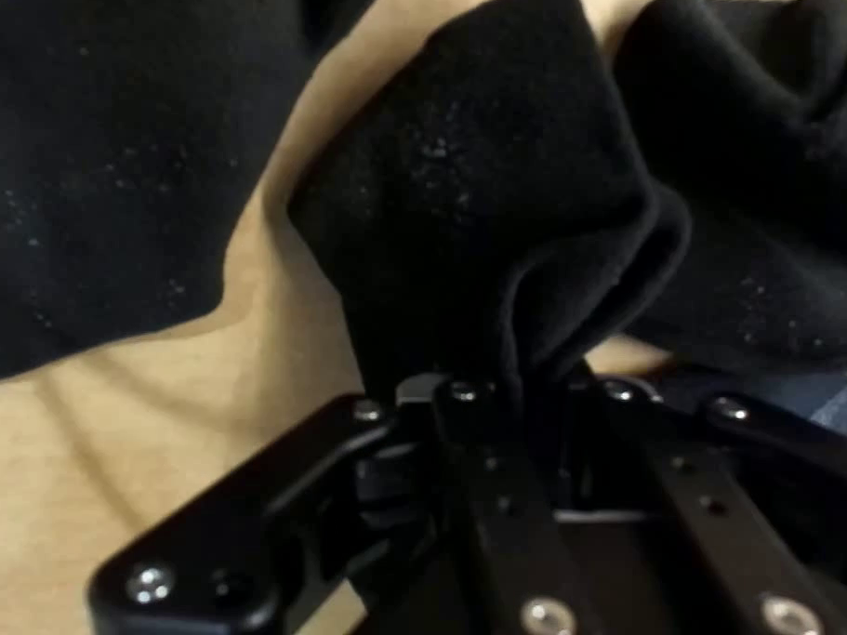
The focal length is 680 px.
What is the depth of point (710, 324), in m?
0.16
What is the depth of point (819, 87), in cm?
13.6
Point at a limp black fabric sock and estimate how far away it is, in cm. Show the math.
Position in the image: (493, 229)
Endpoints: (409, 65), (563, 375)
Apparent span = sqrt((563 - 409)^2 + (375 - 65)^2) = 346 px
Real span: about 7.1 cm
Distance = focal length * real span / apparent span = 680 * 7.1 / 346 = 14.0 cm
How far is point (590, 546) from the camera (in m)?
0.09
